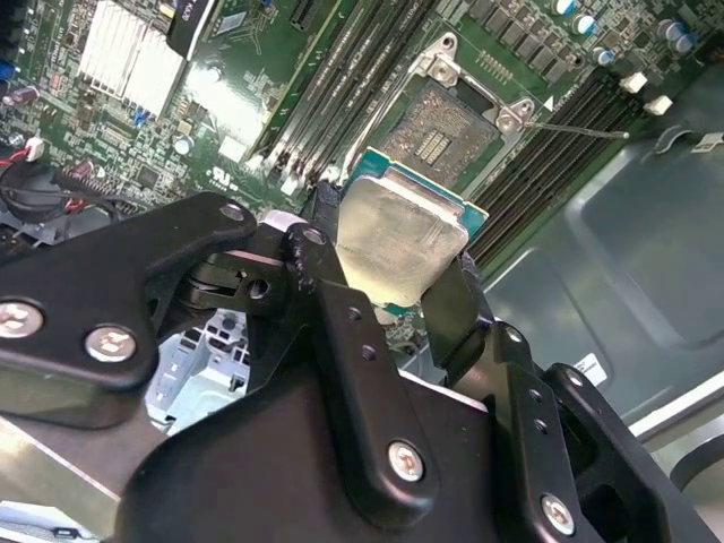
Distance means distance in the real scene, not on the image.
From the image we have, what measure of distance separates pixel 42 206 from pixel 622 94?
1.113ft

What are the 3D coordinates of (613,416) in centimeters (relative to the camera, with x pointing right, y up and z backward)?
(5.9, -3.4, -10.4)

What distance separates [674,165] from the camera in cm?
22.6

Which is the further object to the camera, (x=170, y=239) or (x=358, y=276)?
(x=358, y=276)

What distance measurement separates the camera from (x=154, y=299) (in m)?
0.081

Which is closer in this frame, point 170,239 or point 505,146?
point 170,239

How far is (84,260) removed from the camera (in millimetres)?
70

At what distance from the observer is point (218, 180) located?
10.78 inches

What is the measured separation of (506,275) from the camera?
0.976ft

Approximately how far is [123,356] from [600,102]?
0.860 feet

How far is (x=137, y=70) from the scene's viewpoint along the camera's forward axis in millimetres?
230

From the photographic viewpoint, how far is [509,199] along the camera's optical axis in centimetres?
27.5

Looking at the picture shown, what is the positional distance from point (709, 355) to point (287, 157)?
21.8cm

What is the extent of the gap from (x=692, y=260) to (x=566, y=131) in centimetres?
9.9

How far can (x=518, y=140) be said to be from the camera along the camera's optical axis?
0.255 meters

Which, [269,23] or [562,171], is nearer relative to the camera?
[269,23]

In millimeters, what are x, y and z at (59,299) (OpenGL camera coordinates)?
(-42, -4, -62)
